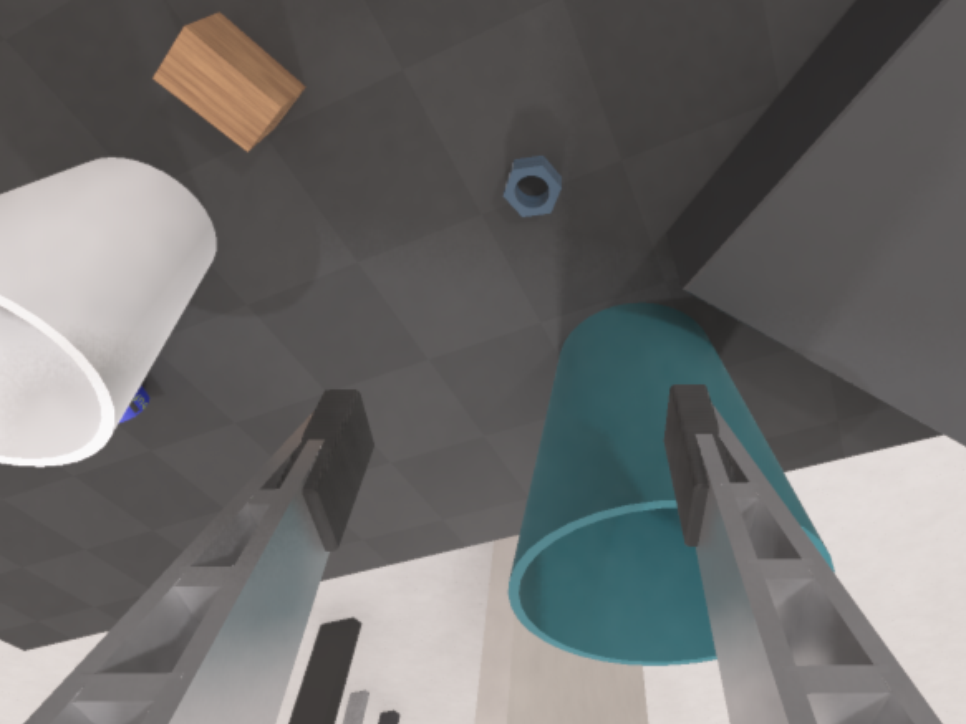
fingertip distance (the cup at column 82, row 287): 11.2cm.
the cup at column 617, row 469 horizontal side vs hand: Right.
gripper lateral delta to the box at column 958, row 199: Right 11.3cm.
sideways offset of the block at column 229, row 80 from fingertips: Left 7.7cm.
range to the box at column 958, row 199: 15.3cm.
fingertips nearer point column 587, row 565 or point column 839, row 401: Point column 587, row 565.
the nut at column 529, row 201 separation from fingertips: 9.2cm.
